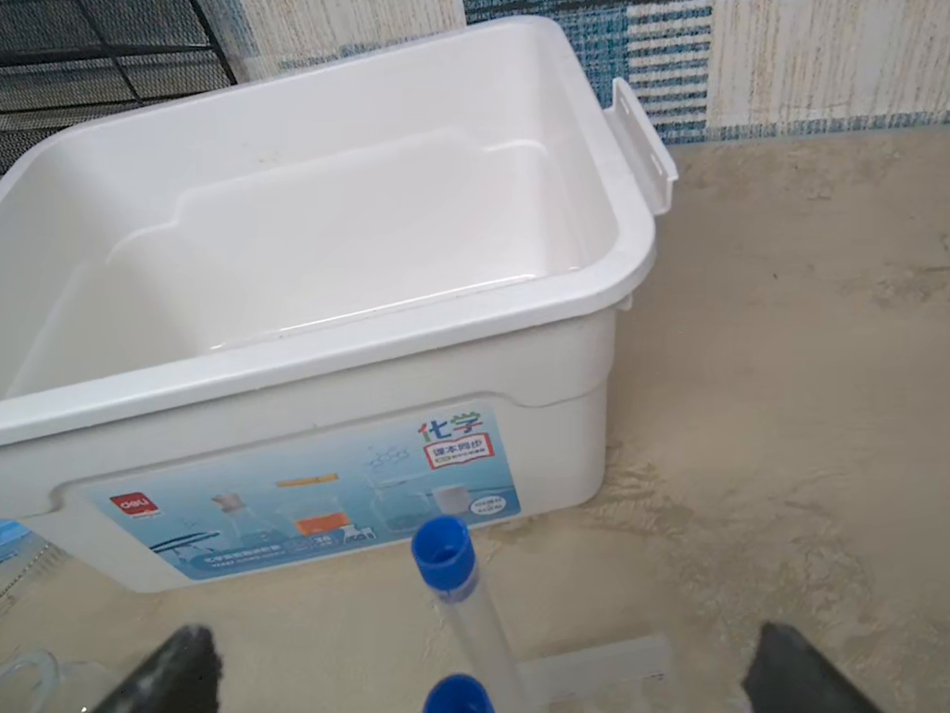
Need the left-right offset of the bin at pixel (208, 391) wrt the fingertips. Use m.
Left by 0.092 m.
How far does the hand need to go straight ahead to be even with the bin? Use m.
0.119 m.
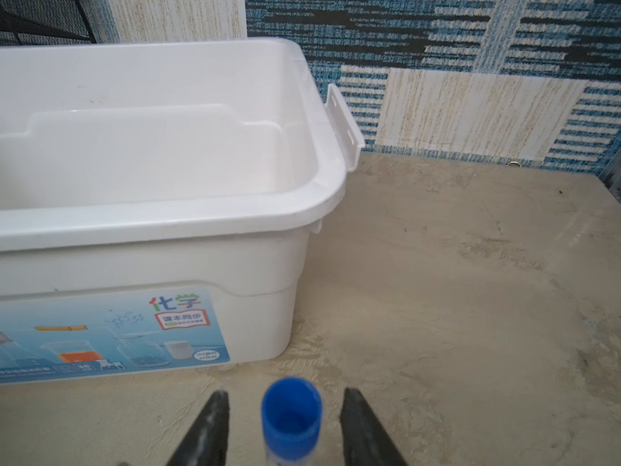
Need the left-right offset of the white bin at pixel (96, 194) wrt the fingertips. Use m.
Left by 0.211 m.
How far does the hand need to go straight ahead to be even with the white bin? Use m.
0.272 m.
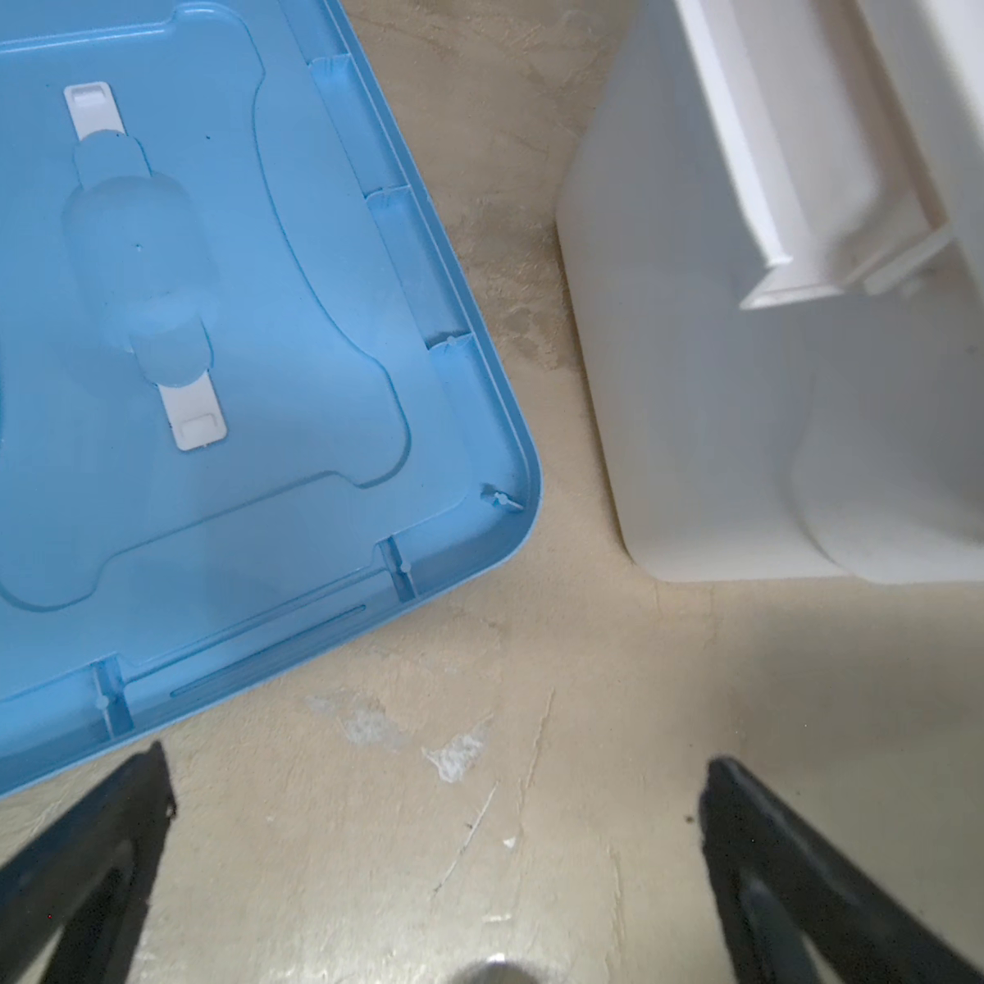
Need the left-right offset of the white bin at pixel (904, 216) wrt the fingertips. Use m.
Right by 0.082 m.
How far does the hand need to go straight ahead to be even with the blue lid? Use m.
0.136 m.
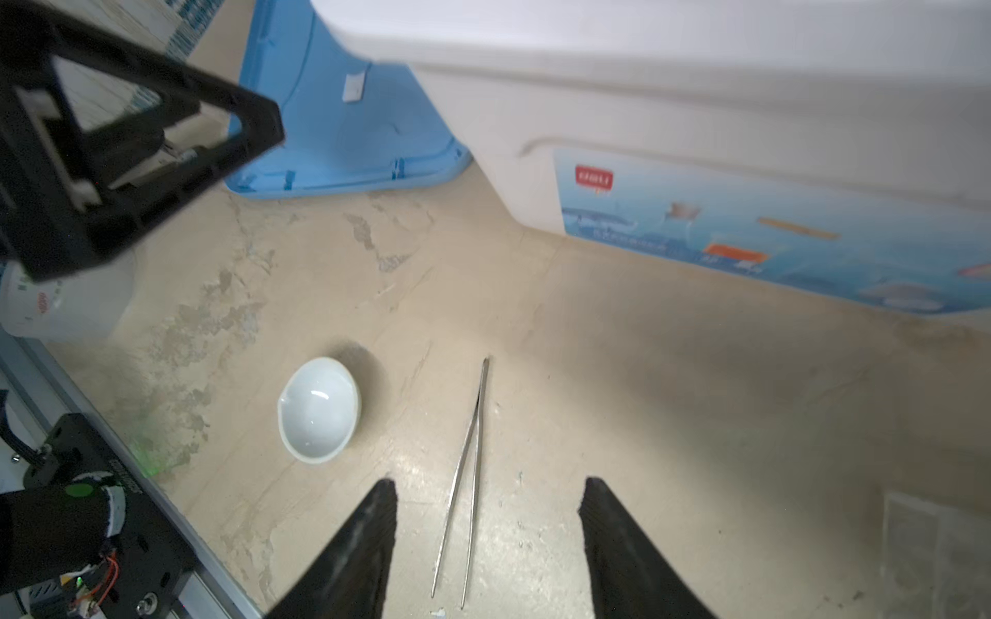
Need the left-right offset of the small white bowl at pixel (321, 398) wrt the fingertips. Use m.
Left by 0.119 m.
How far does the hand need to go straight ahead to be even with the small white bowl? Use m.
0.136 m.
